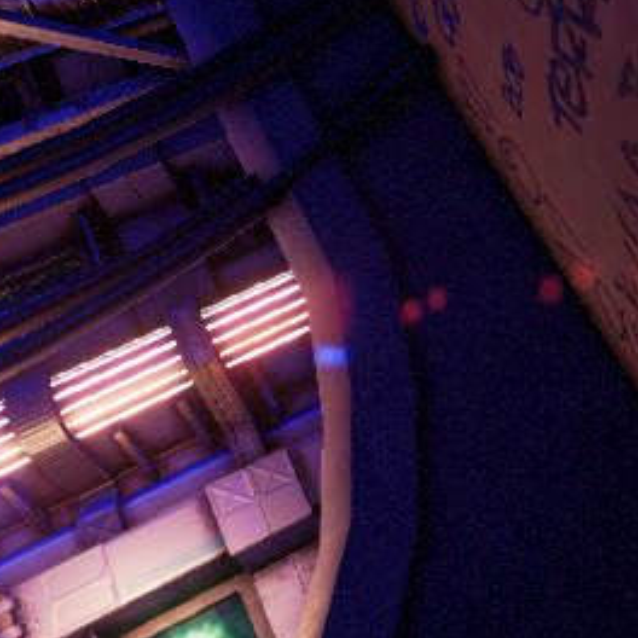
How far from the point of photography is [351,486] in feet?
15.5

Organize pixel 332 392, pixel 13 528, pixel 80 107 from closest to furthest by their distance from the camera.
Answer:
pixel 332 392 → pixel 80 107 → pixel 13 528

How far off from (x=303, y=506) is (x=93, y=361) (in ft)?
8.73

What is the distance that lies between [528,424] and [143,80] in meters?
5.01

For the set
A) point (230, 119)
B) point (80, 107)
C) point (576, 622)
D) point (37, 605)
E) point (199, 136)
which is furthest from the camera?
point (199, 136)

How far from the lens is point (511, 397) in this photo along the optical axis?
4.98 m

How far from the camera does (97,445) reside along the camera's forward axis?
28.6 feet

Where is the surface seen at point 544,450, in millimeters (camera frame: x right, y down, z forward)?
(1466, 845, 4802)

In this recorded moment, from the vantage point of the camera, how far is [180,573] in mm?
8130

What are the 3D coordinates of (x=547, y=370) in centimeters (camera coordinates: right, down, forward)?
(155, 35, 500)

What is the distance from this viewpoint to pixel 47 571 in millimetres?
8414

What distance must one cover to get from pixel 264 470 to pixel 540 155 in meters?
4.76

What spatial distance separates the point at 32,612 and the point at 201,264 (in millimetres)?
3837

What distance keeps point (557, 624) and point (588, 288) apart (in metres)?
2.09

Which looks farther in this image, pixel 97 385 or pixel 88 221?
pixel 88 221

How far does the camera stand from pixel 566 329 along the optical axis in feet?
16.7

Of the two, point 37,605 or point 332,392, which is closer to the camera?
point 332,392

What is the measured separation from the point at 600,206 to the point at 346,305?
72.1 inches

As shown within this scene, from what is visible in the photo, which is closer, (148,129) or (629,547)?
(629,547)

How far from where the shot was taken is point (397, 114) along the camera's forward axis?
6.02 m

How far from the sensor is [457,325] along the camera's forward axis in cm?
525

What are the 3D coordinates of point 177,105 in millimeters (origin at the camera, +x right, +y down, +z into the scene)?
(-927, -1515, 5735)

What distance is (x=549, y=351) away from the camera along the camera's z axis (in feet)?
16.5
